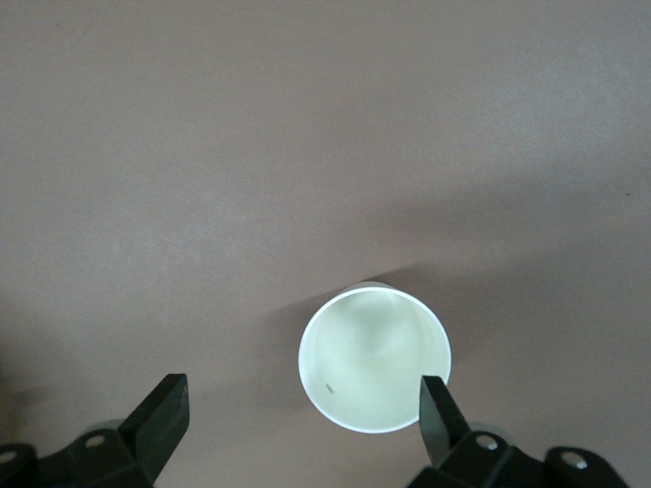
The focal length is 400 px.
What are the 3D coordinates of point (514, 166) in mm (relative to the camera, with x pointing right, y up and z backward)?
(127, 57, -270)

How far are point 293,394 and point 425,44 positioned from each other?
0.262 meters

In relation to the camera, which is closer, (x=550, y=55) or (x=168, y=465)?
(x=550, y=55)

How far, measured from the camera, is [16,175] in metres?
0.282

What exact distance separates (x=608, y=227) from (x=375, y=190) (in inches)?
6.41

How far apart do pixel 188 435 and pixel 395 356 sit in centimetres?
16.4

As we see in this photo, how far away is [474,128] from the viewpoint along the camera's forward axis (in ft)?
0.883

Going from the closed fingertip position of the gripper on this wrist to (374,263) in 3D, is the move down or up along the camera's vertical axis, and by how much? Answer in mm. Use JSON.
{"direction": "up", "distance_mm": 51}

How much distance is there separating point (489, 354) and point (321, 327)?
0.121 m

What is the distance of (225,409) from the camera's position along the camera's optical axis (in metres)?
0.286

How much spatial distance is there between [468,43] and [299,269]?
19.4 cm

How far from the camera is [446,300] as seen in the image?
0.276 metres

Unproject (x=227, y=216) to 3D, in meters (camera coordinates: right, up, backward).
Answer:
(-0.072, 0.023, -0.278)

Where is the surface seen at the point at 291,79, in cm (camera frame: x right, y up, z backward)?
(-2.6, 11.7, -27.1)

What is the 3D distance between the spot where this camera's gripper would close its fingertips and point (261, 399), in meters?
0.135

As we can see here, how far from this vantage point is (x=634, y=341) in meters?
0.273

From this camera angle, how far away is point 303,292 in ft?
0.917

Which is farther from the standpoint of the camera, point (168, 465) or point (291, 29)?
point (168, 465)

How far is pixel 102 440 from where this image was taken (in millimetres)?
107

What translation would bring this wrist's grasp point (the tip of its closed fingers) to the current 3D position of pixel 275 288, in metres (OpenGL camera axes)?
(-0.028, 0.034, -0.116)

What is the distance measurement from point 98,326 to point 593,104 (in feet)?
1.254

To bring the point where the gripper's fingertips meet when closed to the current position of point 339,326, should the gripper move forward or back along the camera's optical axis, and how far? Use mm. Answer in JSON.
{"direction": "forward", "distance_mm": 110}

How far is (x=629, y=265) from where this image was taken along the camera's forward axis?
10.65 inches

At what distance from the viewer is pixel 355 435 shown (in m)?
0.284
